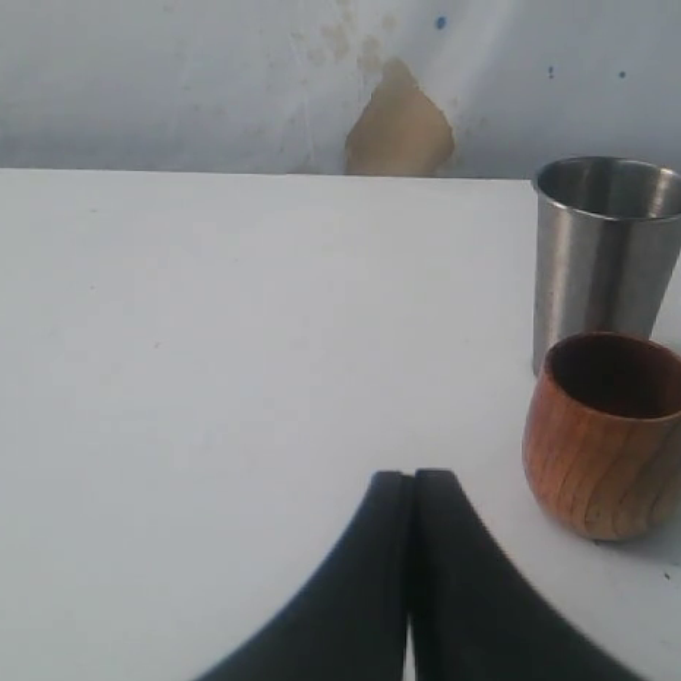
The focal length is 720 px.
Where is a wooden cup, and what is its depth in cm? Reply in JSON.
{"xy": [613, 420], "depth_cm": 29.1}
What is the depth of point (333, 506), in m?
0.35
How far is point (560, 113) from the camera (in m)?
0.74
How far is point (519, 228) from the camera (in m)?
0.64
